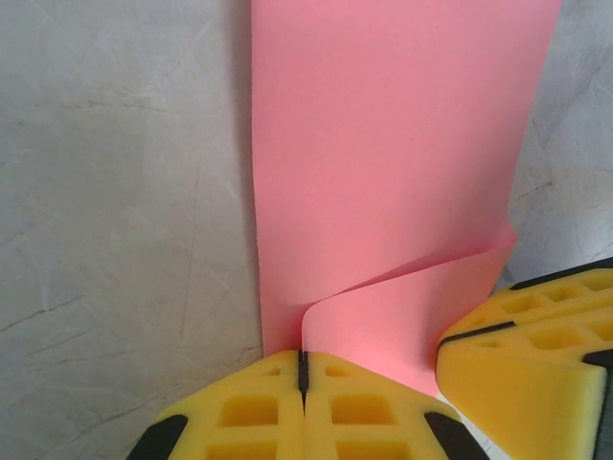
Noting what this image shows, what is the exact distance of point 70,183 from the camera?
63 mm

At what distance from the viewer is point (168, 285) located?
75mm

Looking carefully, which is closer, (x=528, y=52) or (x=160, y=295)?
(x=160, y=295)

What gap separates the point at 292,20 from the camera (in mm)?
77

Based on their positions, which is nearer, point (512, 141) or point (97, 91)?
point (97, 91)

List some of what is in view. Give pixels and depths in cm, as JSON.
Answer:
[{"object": "pink sheet", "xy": [383, 144], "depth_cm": 9.6}]

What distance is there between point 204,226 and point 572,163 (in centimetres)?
15.4

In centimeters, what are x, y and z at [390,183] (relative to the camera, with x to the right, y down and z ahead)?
(2.4, -1.3, 9.9)

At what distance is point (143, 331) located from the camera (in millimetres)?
74

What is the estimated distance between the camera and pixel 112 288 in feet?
0.229

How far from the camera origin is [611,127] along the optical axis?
0.166m

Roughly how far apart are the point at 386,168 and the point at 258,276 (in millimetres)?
43

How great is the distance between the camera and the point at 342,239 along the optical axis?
0.310ft

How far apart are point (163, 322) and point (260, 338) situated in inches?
0.92

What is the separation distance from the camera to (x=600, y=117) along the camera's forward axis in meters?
0.159

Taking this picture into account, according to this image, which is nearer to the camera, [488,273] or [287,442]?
[287,442]

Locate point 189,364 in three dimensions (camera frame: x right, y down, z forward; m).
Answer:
(-0.024, 0.029, 0.081)

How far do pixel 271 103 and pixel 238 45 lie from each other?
0.013 metres
